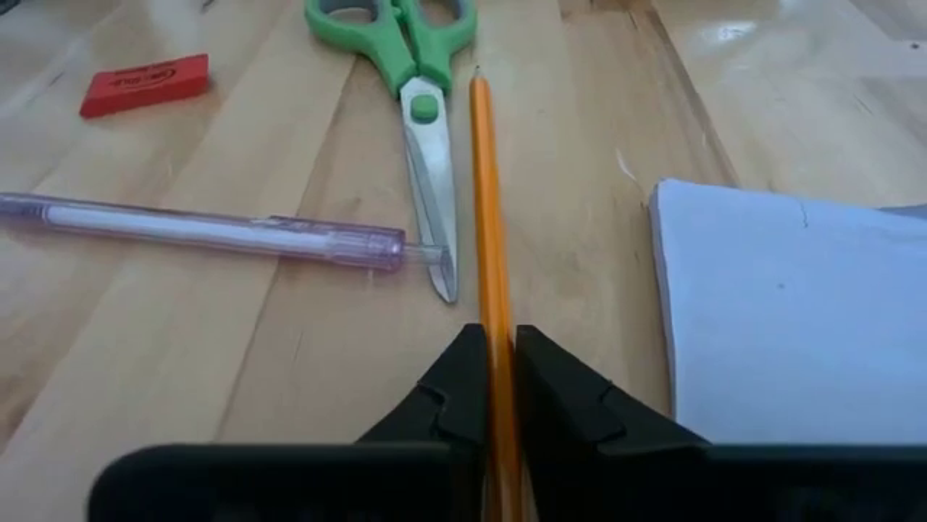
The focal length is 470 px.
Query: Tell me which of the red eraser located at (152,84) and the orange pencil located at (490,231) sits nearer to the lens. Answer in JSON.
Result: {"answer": "orange pencil"}
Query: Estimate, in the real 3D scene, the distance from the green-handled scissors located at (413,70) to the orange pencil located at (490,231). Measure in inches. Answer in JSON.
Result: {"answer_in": 3.4}
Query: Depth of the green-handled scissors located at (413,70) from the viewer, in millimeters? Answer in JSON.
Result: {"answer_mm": 181}
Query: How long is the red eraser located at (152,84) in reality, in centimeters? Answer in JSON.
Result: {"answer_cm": 4.7}
